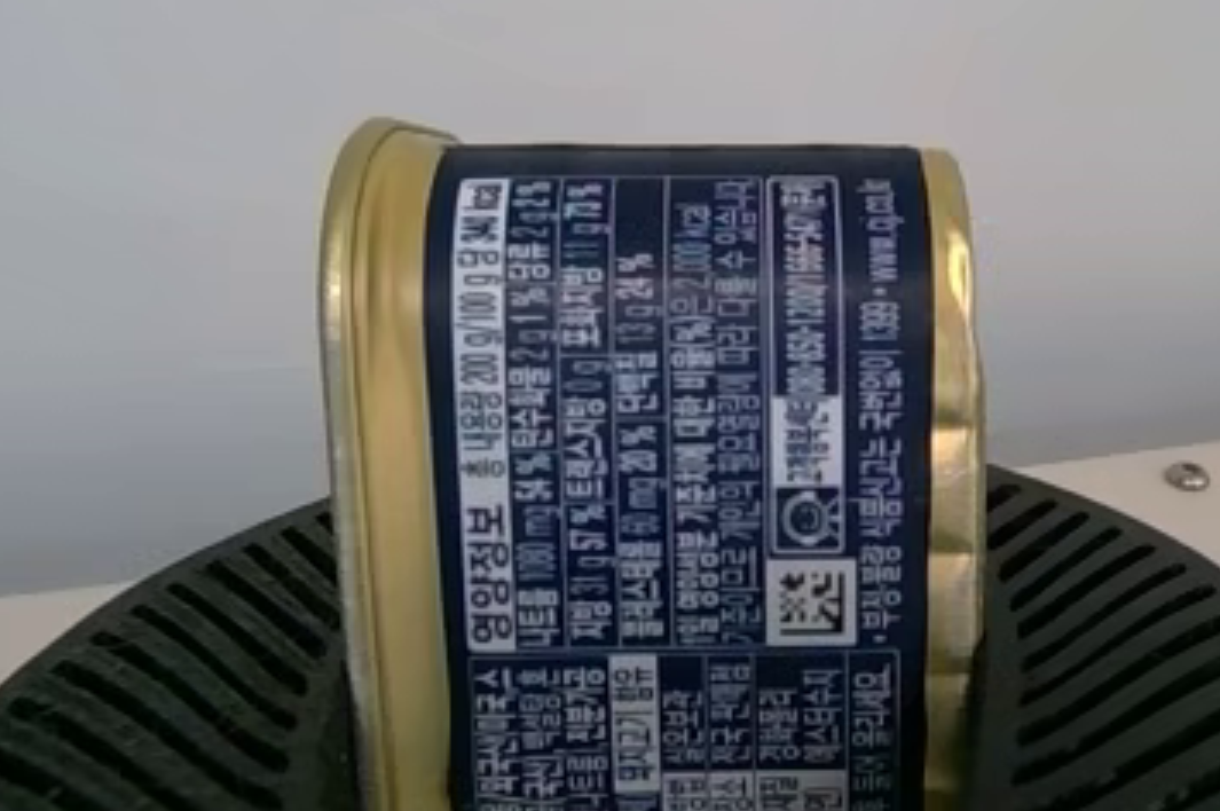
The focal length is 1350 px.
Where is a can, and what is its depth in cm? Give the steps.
Location: (661, 472)
Endpoints: (348, 665), (979, 621)
Size in the image = sqrt((979 - 348)^2 + (665 - 621)^2) = 633 px
True size: about 4.6 cm
Depth = focal length * true size / size in the image = 1350 * 4.6 / 633 = 9.8 cm
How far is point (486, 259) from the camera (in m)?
0.094
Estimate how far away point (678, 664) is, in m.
0.099
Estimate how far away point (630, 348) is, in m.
0.095
